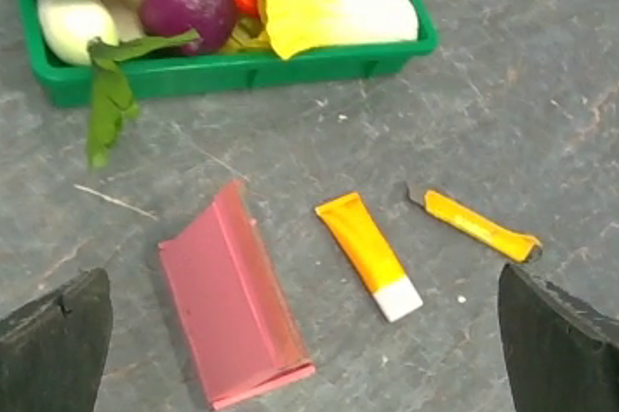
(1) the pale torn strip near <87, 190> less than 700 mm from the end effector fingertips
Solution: yes
